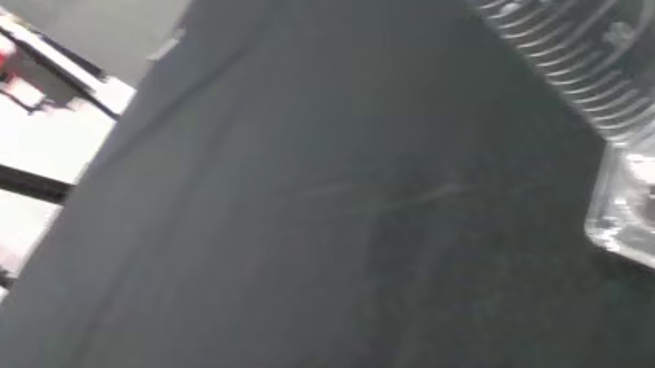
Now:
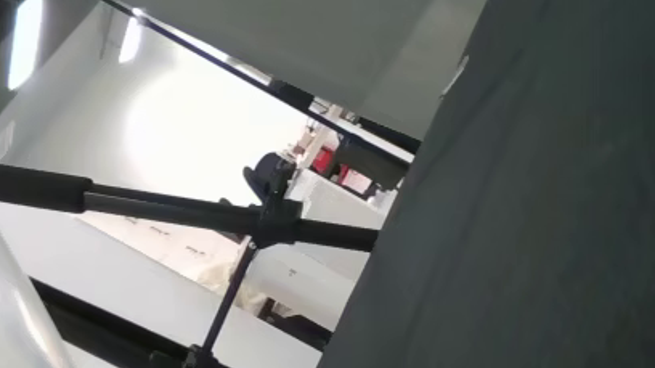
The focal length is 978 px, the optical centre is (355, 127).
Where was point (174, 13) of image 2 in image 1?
out of view
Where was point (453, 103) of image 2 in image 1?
[165, 78]
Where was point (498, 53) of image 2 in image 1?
[217, 45]
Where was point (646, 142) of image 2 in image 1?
[346, 201]
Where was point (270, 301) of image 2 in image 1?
out of view
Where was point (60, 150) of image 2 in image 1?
out of view
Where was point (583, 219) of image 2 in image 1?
[286, 252]
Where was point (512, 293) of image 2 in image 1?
[214, 299]
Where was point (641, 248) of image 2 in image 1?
[331, 295]
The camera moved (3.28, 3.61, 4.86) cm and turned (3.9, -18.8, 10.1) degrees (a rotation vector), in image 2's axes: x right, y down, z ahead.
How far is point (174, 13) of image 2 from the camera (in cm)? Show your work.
Same point in image 1: out of view, so can't triangulate
Depth ≈ 205.0 cm
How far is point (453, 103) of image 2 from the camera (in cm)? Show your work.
Same point in image 1: (165, 78)
Lens distortion: small
With the camera's turn undone = (165, 78) rotated by (-3.9, 18.8, -10.1) degrees = (488, 150)
Disparity in y = 150 - 103 = 47 px
Pixels from centre = 150 - 127 = 23 px
Depth = (focal length * move down - pixels from centre * move ahead) / disparity = (978 * 3.61 - 23 * 4.86) / 47 = (3530.58 - 111.78) / 47 = 3418.8 / 47 = 72.7 cm
